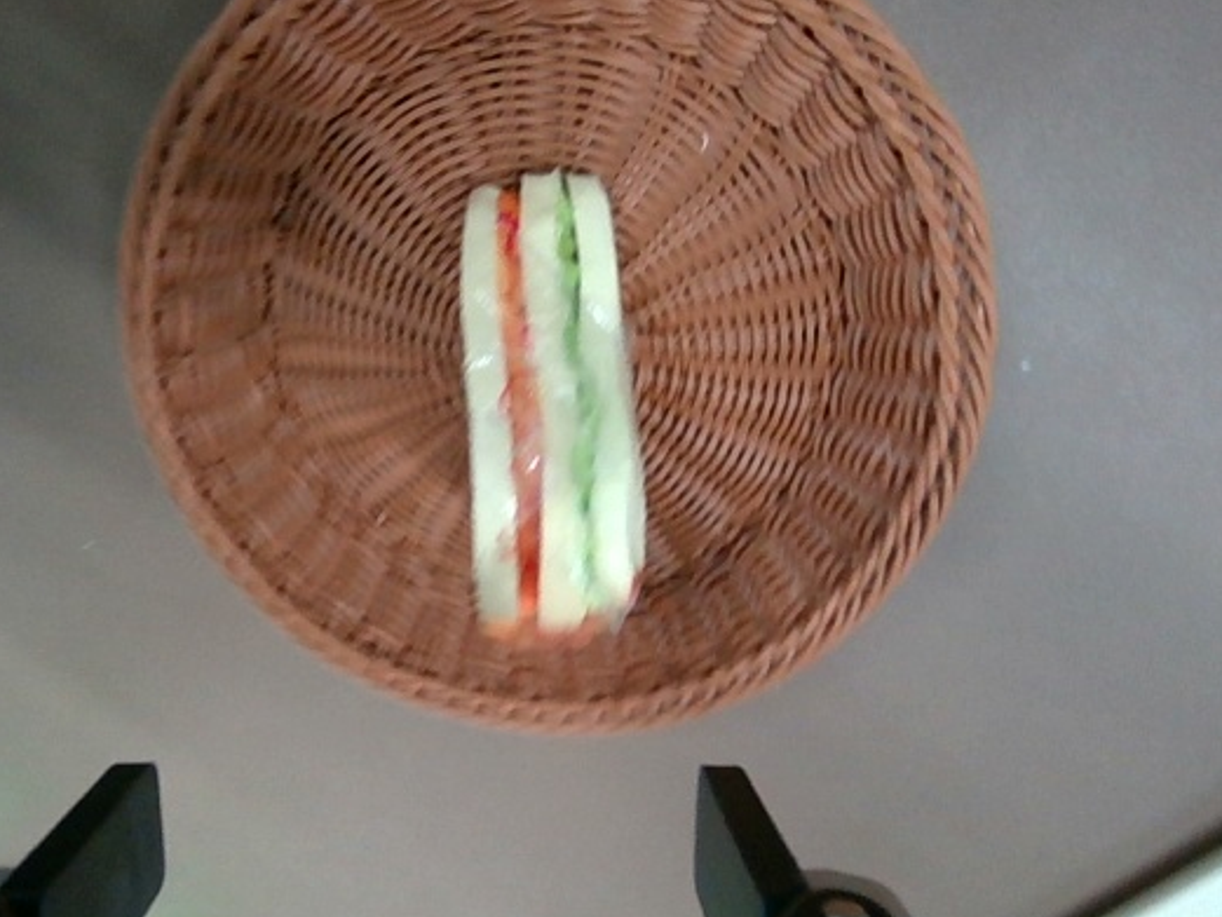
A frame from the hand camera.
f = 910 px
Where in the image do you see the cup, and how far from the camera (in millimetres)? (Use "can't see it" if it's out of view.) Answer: can't see it
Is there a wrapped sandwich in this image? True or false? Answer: true
